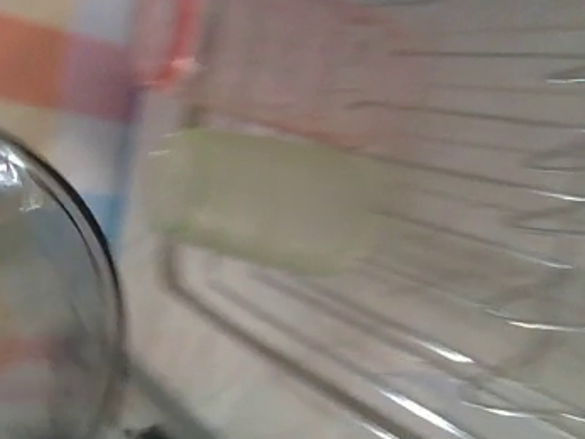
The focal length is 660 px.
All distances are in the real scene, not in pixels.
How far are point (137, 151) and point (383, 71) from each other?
376 millimetres

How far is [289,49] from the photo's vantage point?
0.517 metres

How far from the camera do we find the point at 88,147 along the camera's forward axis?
76.6 cm

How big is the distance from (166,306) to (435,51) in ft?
1.208

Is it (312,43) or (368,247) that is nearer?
(368,247)

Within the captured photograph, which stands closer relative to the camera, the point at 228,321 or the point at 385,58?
the point at 385,58

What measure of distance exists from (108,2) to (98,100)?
11.0cm

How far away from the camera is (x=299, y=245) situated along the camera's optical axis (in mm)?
369

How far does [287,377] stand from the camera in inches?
18.96

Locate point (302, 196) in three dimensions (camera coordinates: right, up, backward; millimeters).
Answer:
(5, 12, -364)

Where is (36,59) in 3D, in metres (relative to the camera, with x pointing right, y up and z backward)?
(-0.278, 0.172, -0.713)

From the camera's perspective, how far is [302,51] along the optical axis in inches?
19.88

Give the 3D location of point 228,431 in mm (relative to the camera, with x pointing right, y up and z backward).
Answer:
(-53, -173, -535)

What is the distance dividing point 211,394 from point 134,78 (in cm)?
40.4

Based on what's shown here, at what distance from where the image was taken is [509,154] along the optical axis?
35.2 cm

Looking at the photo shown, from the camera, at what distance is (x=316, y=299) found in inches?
18.27

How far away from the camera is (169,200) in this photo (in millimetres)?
355

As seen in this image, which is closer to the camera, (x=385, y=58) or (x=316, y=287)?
(x=385, y=58)

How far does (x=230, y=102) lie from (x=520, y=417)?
1.001 feet

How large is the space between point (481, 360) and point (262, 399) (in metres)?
0.204

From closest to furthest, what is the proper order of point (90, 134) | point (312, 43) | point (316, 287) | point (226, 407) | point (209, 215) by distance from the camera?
point (209, 215) < point (316, 287) < point (312, 43) < point (226, 407) < point (90, 134)

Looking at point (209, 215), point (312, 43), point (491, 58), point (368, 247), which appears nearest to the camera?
point (209, 215)

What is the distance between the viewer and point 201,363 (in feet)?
1.896
